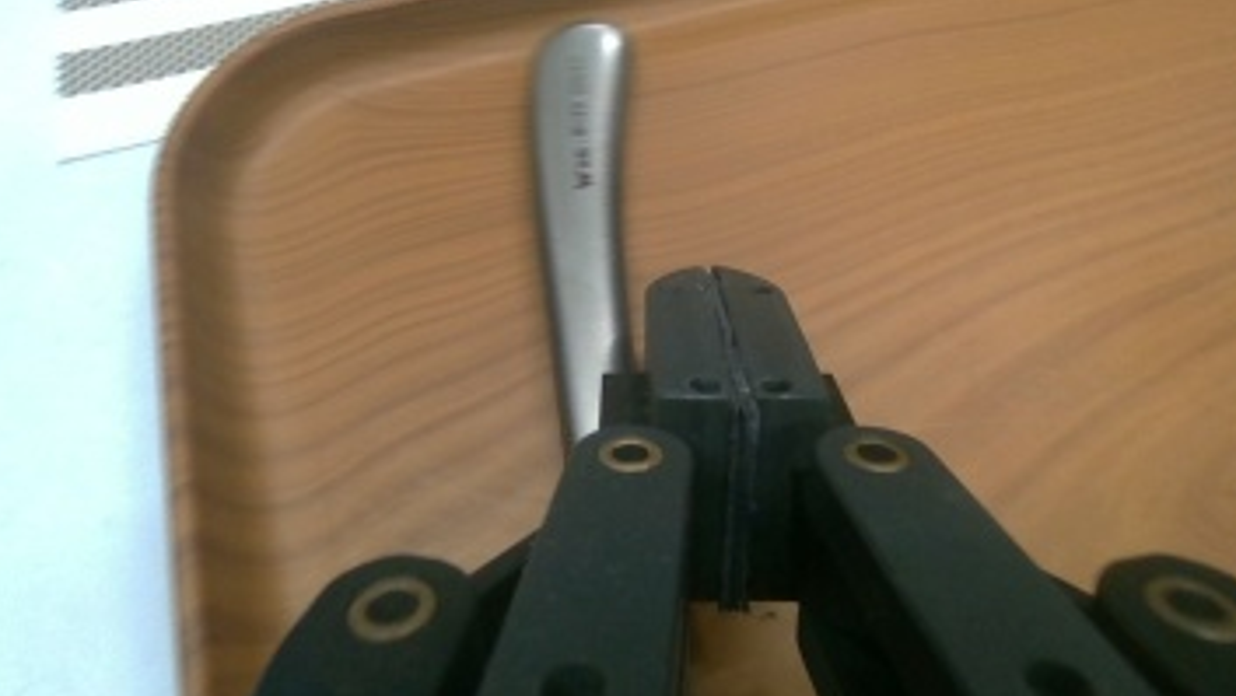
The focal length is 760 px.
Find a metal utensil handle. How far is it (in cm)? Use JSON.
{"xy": [582, 169], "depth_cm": 12.5}
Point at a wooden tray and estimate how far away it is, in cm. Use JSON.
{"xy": [1024, 222], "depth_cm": 12.9}
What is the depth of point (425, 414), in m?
0.110
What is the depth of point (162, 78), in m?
0.141
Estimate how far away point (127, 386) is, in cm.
11.4
